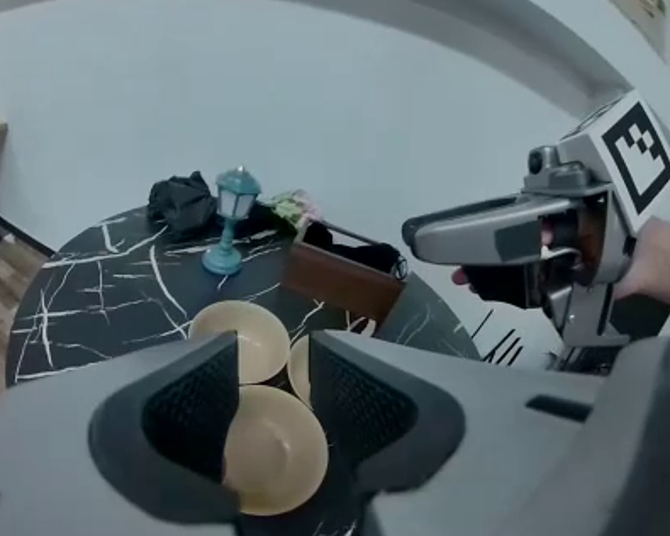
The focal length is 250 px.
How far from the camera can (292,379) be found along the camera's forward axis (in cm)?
27.6

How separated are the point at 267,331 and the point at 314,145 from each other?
553mm

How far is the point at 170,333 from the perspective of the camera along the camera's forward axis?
0.29 metres

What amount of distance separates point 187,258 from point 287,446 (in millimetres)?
343

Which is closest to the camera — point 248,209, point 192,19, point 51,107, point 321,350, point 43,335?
point 321,350

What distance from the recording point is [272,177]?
71.4cm

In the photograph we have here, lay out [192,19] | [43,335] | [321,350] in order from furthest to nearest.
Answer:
[192,19] → [43,335] → [321,350]

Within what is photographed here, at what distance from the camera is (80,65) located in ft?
1.41

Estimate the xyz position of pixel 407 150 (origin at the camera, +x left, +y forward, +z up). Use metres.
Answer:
(-0.221, 0.690, 0.326)

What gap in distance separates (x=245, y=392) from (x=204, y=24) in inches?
34.51

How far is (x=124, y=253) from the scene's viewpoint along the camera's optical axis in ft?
1.15

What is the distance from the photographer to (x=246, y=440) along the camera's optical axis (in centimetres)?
24.0

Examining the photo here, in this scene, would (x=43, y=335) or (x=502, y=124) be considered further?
(x=502, y=124)

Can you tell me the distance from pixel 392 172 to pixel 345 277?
43.4cm

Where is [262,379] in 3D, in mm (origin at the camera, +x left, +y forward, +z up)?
(78, 283, -130)

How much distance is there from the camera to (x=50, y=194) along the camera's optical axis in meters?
0.69

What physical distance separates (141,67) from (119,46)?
131 millimetres

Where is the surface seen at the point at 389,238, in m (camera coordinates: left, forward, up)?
(-0.175, 0.835, 0.092)

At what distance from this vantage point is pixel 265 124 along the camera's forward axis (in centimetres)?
62.9

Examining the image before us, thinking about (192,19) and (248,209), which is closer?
(248,209)

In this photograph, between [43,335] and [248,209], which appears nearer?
[43,335]

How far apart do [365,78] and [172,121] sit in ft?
1.99

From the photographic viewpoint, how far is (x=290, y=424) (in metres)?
0.25
